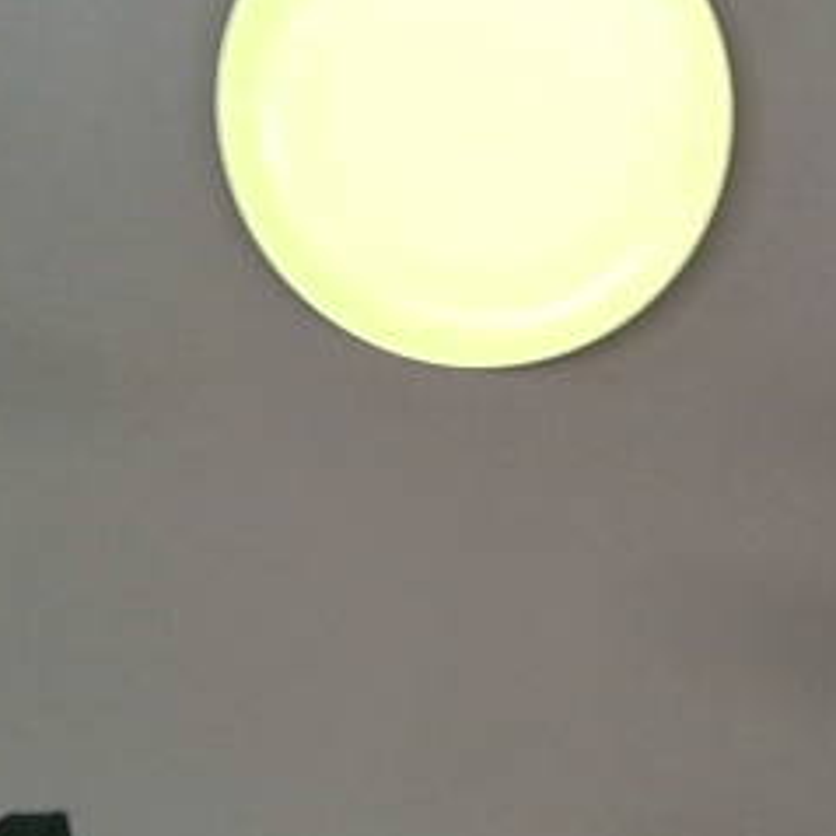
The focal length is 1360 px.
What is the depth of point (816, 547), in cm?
53.0
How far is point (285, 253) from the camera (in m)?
0.510
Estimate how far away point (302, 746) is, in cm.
56.3
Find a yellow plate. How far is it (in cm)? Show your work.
Location: (473, 96)
Edge pixels: (218, 106), (729, 106)
Apparent size = 729 − 218 = 511 px
Physical size ≈ 18.7 cm
Distance from the camera = focal length × physical size / apparent size = 1360 × 18.7 / 511 = 49.8 cm
